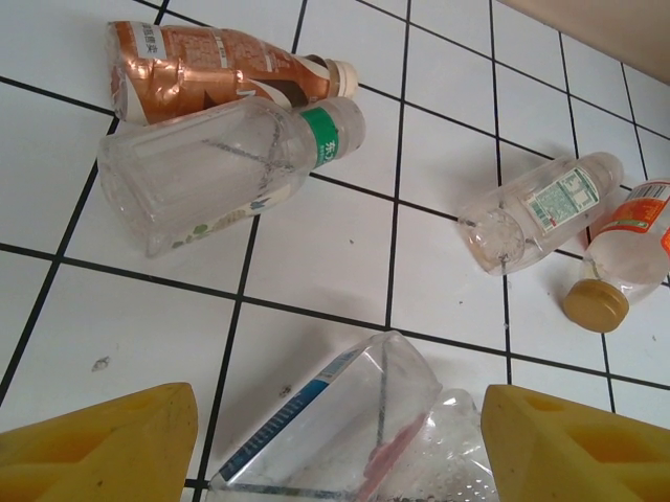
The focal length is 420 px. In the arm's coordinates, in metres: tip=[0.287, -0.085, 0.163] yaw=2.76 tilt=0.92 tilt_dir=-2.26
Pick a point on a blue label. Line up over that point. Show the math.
Blue label: pixel (276, 428)
Spot straight below the gripper: (233, 417)
Error right in the image ≈ 0.015 m
Error up in the image ≈ -0.006 m
Image right, in the arm's axes = (cos(yaw), sin(yaw)) = (cos(2.76), sin(2.76)) = (-0.928, 0.372)
Image up, in the arm's axes = (-sin(yaw), cos(yaw)) = (-0.372, -0.928)
Move = error right · image right + error up · image up = 0.015 · (-0.928, 0.372) + (-0.006) · (-0.372, -0.928) = (-0.012, 0.011) m
Goal = tip + move = (0.287, -0.085) + (-0.012, 0.011) = (0.275, -0.074) m
Length of the move = √((-0.012)² + 0.011²) = 0.016 m
Already lined up (within 0.02 m)? 0.016 < 0.02, so yes
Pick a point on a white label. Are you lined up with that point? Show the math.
White label: pixel (539, 209)
Spot straight below the gripper: (233, 417)
Error right in the image ≈ 0.186 m
Error up in the image ≈ 0.133 m
Image right, in the arm's axes = (cos(yaw), sin(yaw)) = (cos(2.76), sin(2.76)) = (-0.928, 0.372)
Image up, in the arm's axes = (-sin(yaw), cos(yaw)) = (-0.372, -0.928)
Move = error right · image right + error up · image up = 0.186 · (-0.928, 0.372) + 0.133 · (-0.372, -0.928) = (-0.222, -0.054) m
Goal = tip + move = (0.287, -0.085) + (-0.222, -0.054) = (0.065, -0.139) m
Length of the move = √((-0.222)² + (-0.054)²) = 0.228 m
Lined up (within 0.02 m)? 0.228 ≥ 0.02, so no
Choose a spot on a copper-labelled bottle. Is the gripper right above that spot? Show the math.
Copper-labelled bottle: pixel (210, 68)
Spot straight below the gripper: (233, 417)
Error right in the image ≈ -0.039 m
Error up in the image ≈ 0.180 m
Image right, in the arm's axes = (cos(yaw), sin(yaw)) = (cos(2.76), sin(2.76)) = (-0.928, 0.372)
Image up, in the arm's axes = (-sin(yaw), cos(yaw)) = (-0.372, -0.928)
Move = error right · image right + error up · image up = -0.039 · (-0.928, 0.372) + 0.180 · (-0.372, -0.928) = (-0.031, -0.182) m
Goal = tip + move = (0.287, -0.085) + (-0.031, -0.182) = (0.256, -0.267) m
Length of the move = √((-0.031)² + (-0.182)²) = 0.185 m
Lined up (within 0.02 m)? 0.185 ≥ 0.02, so no
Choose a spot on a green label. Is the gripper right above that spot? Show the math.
Green label: pixel (322, 135)
Spot straight below the gripper: (233, 417)
Error right in the image ≈ 0.033 m
Error up in the image ≈ 0.164 m
Image right, in the arm's axes = (cos(yaw), sin(yaw)) = (cos(2.76), sin(2.76)) = (-0.928, 0.372)
Image up, in the arm's axes = (-sin(yaw), cos(yaw)) = (-0.372, -0.928)
Move = error right · image right + error up · image up = 0.033 · (-0.928, 0.372) + 0.164 · (-0.372, -0.928) = (-0.092, -0.140) m
Goal = tip + move = (0.287, -0.085) + (-0.092, -0.140) = (0.195, -0.225) m
Length of the move = √((-0.092)² + (-0.140)²) = 0.168 m
Lined up (within 0.02 m)? 0.168 ≥ 0.02, so no
